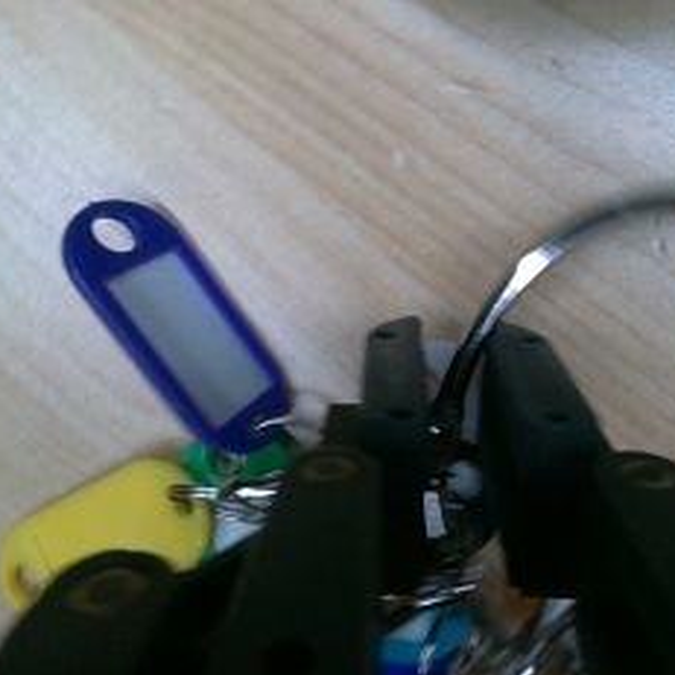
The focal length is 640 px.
> Can you estimate how long the blue tag at pixel [176, 325] is, in inches? Tell me briefly.
Best guess, 1.9 in.
